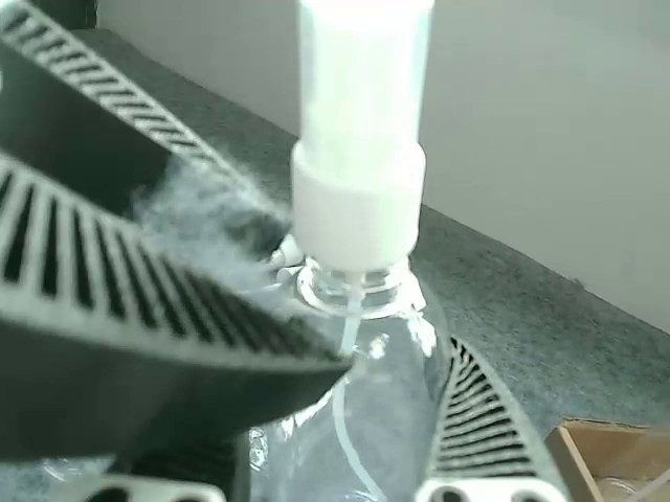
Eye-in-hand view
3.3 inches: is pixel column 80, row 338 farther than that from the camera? No.
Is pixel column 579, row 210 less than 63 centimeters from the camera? Yes.
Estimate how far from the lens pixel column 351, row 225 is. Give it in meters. 0.081 meters.
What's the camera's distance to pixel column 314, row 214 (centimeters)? 8.4 centimeters.
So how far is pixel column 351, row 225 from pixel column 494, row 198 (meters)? 0.403 meters.
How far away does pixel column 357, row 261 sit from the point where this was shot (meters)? 0.086 meters.
